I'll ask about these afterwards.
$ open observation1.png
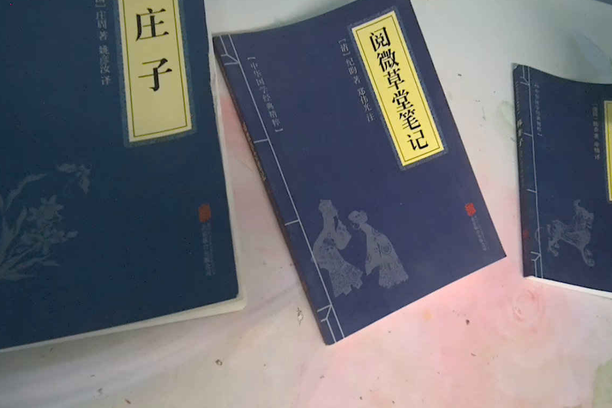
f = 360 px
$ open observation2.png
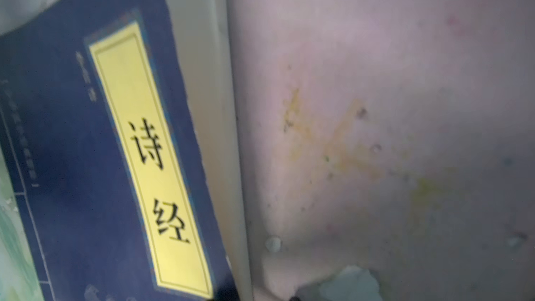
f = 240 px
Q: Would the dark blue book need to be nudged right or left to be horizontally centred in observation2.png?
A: right
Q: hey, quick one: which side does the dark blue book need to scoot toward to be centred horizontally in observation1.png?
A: left
